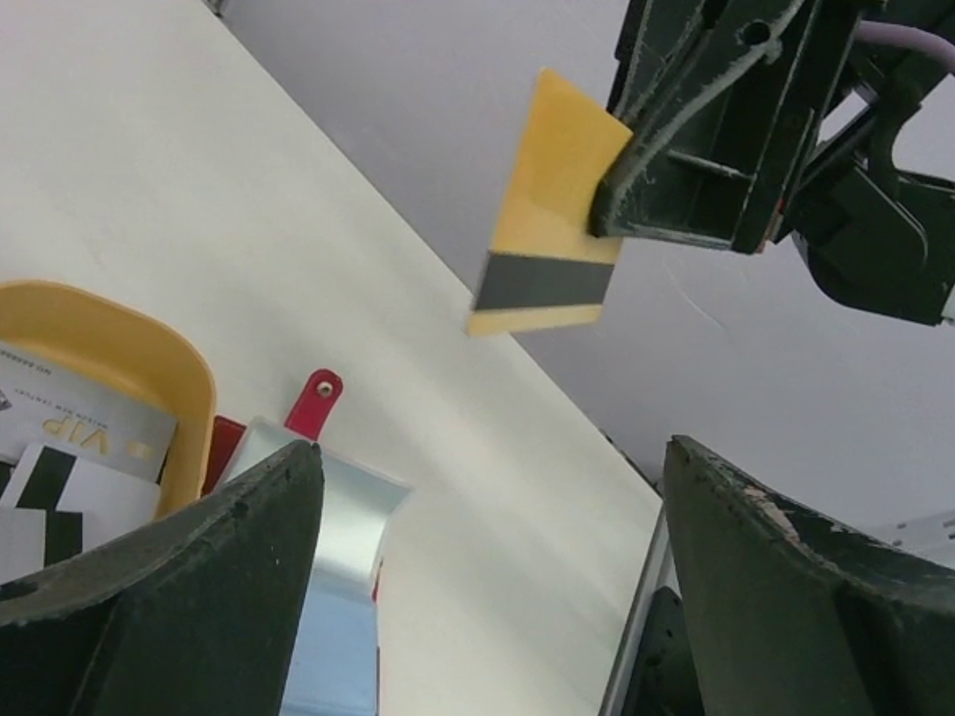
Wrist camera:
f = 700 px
With the camera's rightward direction counted as positive, is the sideways correction the gripper needs to line up with the card seen at [16, 401] positive or negative? Answer: negative
Right or left: which direction should I push the tan tray seen at [44, 315] to widen its gap from the photo's centre line? Answer: left
Would an arrow drawn from the gripper pointing toward the card seen at [16, 401] aim to the left or right? Answer: left
